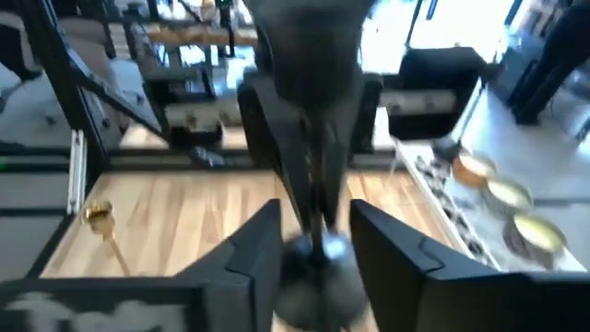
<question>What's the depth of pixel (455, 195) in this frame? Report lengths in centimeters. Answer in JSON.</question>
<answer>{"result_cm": 45.2}</answer>
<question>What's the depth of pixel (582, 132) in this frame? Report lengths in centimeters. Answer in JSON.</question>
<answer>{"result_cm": 257.6}</answer>
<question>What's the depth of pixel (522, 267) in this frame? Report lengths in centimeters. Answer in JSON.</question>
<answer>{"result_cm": 35.8}</answer>
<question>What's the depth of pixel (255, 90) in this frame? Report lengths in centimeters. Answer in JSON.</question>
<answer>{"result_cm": 15.2}</answer>
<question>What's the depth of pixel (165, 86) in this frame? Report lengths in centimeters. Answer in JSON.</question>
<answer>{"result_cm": 17.5}</answer>
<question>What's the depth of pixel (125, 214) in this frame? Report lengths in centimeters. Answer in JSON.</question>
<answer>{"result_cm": 56.7}</answer>
